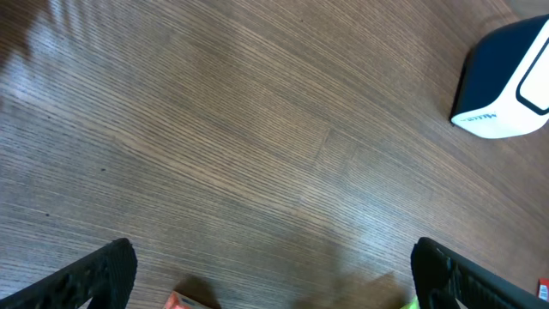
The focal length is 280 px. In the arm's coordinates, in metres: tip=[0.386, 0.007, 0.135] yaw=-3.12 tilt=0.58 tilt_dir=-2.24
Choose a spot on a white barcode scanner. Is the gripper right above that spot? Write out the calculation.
White barcode scanner: pixel (500, 110)
Going straight down, the gripper lands at: (205, 191)
Offset right in the image ≈ 0.299 m
Offset up in the image ≈ 0.081 m
Image right, in the arm's axes = (cos(yaw), sin(yaw)) = (cos(-3.12), sin(-3.12)) = (-1.000, -0.022)
Image up, in the arm's axes = (-sin(yaw), cos(yaw)) = (0.022, -1.000)
Move = offset right × image right + offset up × image up = 0.299 × (-1.000, -0.022) + 0.081 × (0.022, -1.000) = (-0.297, -0.088) m
Goal = tip + move = (0.386, 0.007) + (-0.297, -0.088) = (0.089, -0.081) m
Distance to move = √((-0.297)² + (-0.088)²) = 0.310 m
Lined up (within 0.02 m)? 0.310 ≥ 0.02, so no
